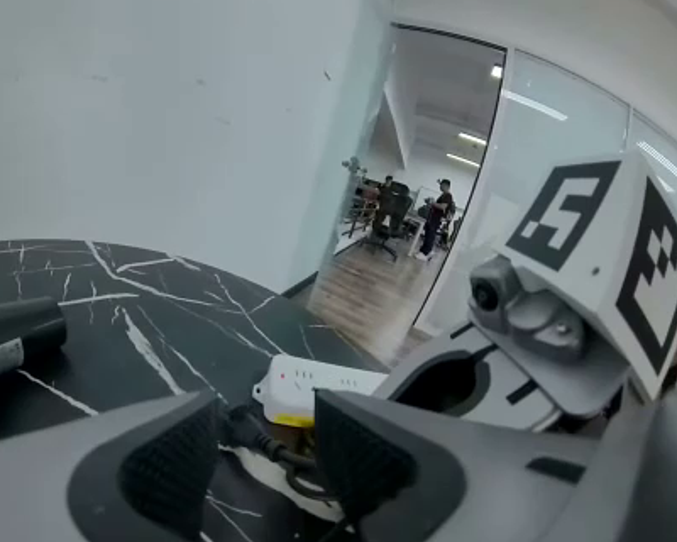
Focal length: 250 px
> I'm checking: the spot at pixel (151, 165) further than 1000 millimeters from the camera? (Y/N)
N.
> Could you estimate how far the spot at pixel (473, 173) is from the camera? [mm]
About 3731 millimeters.
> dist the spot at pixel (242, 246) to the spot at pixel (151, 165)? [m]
About 0.540 meters.
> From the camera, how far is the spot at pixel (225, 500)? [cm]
About 11.2 centimeters.
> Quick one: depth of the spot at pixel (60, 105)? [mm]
About 213 millimeters.
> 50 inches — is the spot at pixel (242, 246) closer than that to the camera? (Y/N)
Y.
